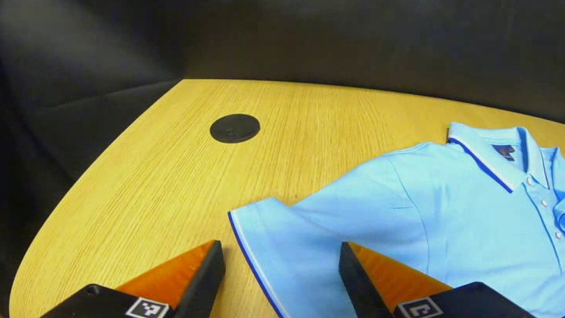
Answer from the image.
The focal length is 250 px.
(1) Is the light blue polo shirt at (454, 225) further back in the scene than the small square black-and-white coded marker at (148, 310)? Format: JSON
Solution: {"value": true}
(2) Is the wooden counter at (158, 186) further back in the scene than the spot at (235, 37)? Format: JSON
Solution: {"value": false}
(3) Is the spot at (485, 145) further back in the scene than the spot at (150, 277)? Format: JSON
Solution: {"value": true}
